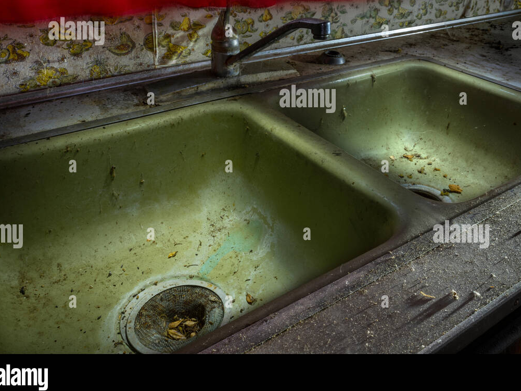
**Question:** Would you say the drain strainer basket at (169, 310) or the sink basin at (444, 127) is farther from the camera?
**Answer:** The farther one is the sink basin.

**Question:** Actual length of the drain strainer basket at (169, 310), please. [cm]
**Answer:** Somewhere around 11.7 cm.

